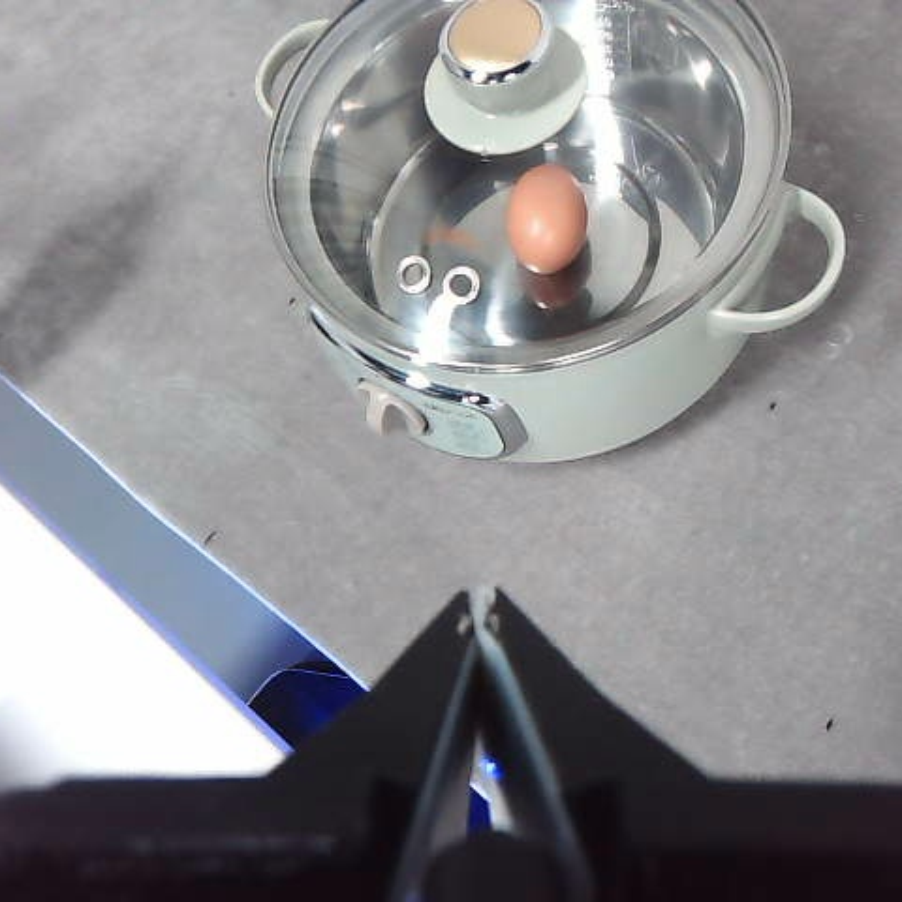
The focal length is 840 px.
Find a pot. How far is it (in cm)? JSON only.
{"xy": [617, 403], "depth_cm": 39.2}
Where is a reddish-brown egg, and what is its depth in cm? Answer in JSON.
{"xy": [545, 215], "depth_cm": 37.9}
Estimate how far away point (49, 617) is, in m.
0.487
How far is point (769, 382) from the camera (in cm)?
47.2
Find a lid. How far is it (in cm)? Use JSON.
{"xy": [412, 170], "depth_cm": 49.9}
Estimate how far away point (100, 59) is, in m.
0.647
